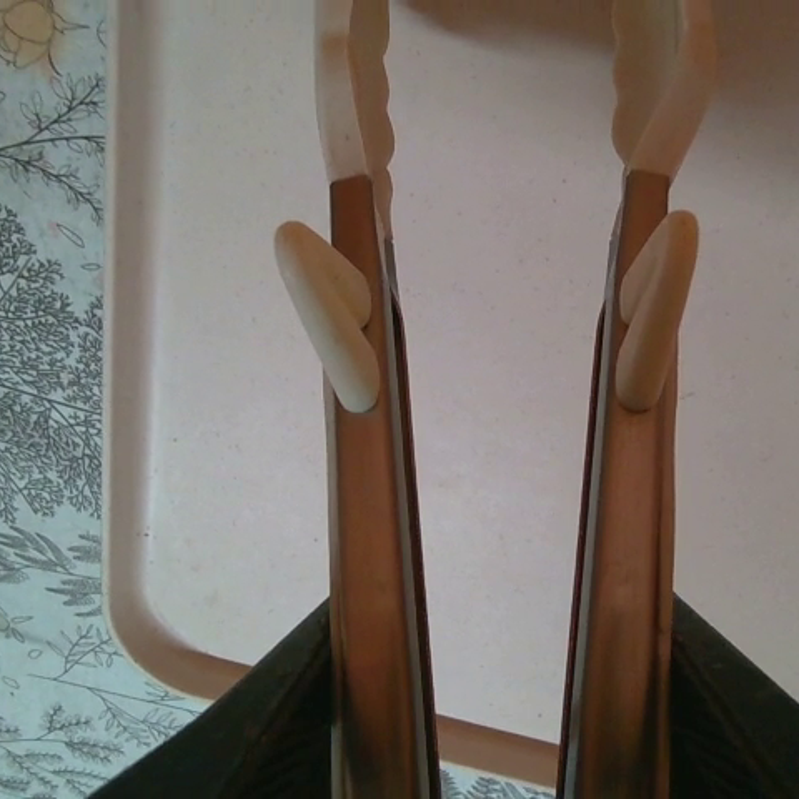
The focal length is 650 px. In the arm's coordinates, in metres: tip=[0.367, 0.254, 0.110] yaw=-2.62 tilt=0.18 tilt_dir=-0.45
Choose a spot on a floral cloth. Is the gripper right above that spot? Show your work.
Floral cloth: pixel (52, 711)
Where the gripper would land: (528, 410)
Gap right in the image ~ -0.188 m
Gap up in the image ~ -0.131 m
Image right, in the arm's axes = (cos(yaw), sin(yaw)) = (cos(-2.62), sin(-2.62)) = (-0.867, -0.498)
Image up, in the arm's axes = (-sin(yaw), cos(yaw)) = (0.498, -0.867)
Move = gap right * image right + gap up * image up = -0.188 * (-0.867, -0.498) + (-0.131) * (0.498, -0.867) = (0.098, 0.207) m
Goal = tip + move = (0.367, 0.254) + (0.098, 0.207) = (0.465, 0.461) m
Distance to move = sqrt(0.098**2 + 0.207**2) = 0.229 m
Lined up (within 0.02 m)? 0.229 >= 0.02, so no
